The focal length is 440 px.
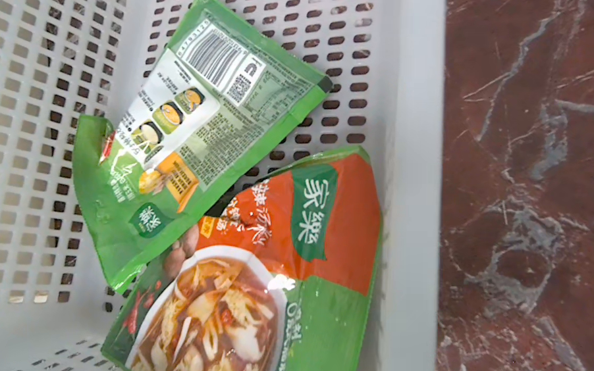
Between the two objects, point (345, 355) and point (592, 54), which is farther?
point (592, 54)

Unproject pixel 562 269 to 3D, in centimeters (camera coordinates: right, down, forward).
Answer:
(12.1, 3.5, 20.7)

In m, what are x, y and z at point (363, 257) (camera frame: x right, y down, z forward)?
(0.028, 0.028, 0.193)

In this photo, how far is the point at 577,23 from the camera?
0.221m

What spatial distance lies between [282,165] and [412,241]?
0.139 m

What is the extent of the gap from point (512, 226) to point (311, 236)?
3.89 inches

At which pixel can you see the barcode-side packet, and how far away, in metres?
[216,112], 0.274 metres

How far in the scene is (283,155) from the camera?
0.875ft

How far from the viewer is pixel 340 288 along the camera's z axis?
18.4 cm

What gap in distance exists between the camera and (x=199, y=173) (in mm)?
251

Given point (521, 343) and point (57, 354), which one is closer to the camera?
point (521, 343)

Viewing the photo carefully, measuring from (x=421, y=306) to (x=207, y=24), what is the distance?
0.230 metres

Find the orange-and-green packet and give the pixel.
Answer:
(263, 310)

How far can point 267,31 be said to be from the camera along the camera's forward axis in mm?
283

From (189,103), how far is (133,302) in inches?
4.48

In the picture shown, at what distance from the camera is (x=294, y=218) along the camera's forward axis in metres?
0.209

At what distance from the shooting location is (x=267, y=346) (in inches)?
7.50

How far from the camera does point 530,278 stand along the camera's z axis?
0.211 meters

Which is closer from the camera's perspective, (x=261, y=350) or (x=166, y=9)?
(x=261, y=350)
